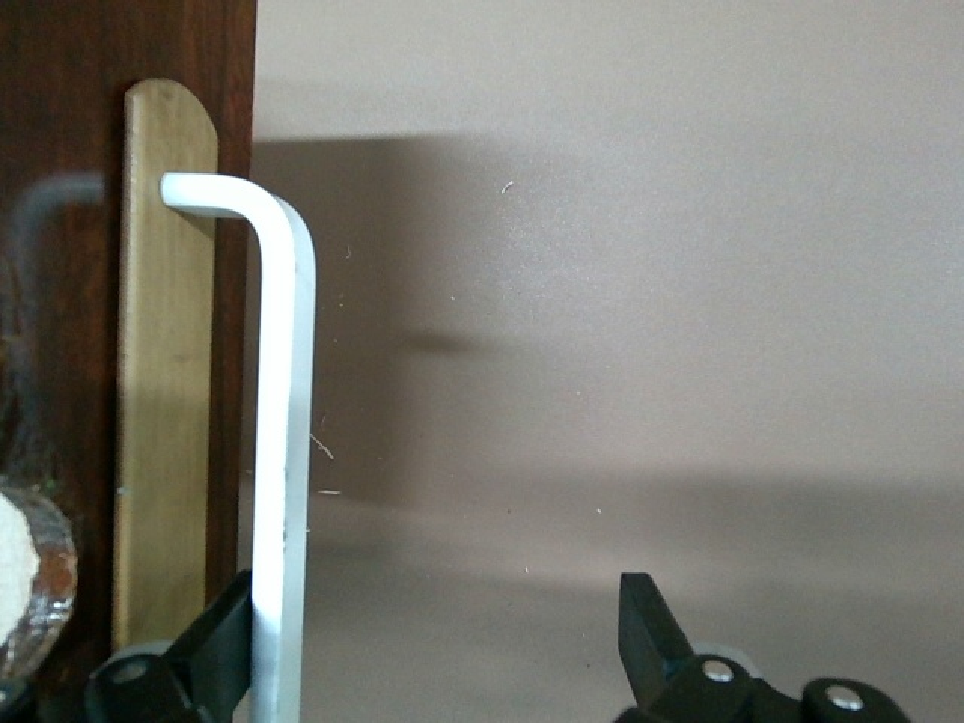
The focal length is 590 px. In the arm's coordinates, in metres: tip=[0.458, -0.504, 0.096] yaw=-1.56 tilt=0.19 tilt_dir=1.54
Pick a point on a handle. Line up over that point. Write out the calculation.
Handle: at (202, 195)
Spot straight below the gripper: (509, 484)
Error right in the image: about -0.045 m
Error up in the image: about 0.103 m
Image right, in the arm's axes = (cos(yaw), sin(yaw)) = (cos(-1.56), sin(-1.56)) = (0.011, -1.000)
Image up, in the arm's axes = (-sin(yaw), cos(yaw)) = (1.000, 0.011)
Move = error right * image right + error up * image up = -0.045 * (0.011, -1.000) + 0.103 * (1.000, 0.011) = (0.103, 0.046) m
Target = tip + move = (0.458, -0.504) + (0.103, 0.046) = (0.561, -0.458) m
Distance to move = sqrt(0.103^2 + 0.046^2) = 0.113 m
Lined up before the move (within 0.02 m)? 0.113 >= 0.02, so no
